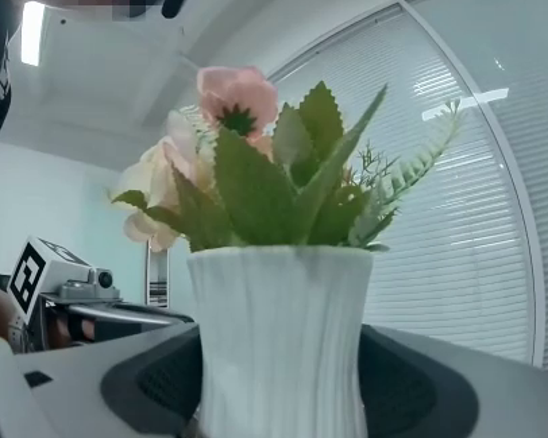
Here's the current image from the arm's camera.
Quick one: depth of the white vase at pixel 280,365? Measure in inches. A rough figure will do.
Around 2 inches.
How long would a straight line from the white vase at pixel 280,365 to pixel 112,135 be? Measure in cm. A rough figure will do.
I get 373 centimeters.
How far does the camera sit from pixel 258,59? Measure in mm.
I'd estimate 1343 millimeters.
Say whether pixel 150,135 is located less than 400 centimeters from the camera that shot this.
yes
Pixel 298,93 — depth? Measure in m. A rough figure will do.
Maybe 1.05 meters.
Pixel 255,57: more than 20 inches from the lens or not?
yes
